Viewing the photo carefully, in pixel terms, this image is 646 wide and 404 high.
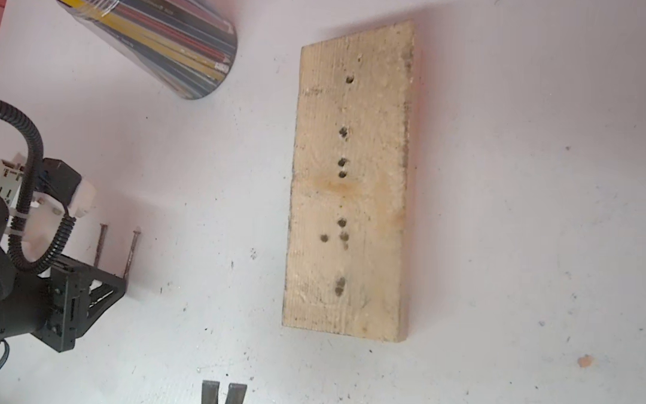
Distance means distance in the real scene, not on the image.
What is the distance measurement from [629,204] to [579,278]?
4.6 centimetres

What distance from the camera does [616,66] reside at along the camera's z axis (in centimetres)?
30.6

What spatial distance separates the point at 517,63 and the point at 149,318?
359mm

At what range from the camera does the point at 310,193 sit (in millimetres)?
308

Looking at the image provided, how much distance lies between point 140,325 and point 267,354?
0.147 m

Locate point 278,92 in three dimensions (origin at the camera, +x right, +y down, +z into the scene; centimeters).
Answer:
(-4.4, -9.2, 38.0)

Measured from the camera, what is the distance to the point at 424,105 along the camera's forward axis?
13.24 inches

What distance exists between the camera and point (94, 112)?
0.461 m

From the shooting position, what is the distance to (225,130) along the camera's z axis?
390 mm

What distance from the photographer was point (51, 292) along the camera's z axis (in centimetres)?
29.0

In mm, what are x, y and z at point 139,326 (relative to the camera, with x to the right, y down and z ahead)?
(-189, 120, 376)

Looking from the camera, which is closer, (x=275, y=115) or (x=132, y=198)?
(x=275, y=115)

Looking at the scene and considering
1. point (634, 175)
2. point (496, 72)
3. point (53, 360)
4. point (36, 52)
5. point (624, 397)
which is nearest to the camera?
point (624, 397)

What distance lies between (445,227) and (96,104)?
41.2cm

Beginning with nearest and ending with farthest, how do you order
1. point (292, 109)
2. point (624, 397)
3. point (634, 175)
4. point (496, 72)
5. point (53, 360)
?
1. point (624, 397)
2. point (634, 175)
3. point (496, 72)
4. point (292, 109)
5. point (53, 360)

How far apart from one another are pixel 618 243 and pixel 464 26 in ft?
0.546

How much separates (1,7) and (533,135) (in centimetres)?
77.6

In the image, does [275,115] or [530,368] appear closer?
[530,368]

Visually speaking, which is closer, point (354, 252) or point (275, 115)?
point (354, 252)

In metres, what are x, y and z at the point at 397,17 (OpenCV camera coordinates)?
(0.052, -0.132, 0.359)

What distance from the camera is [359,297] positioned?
0.919 feet

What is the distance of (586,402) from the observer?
269 millimetres

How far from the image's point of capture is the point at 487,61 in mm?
330
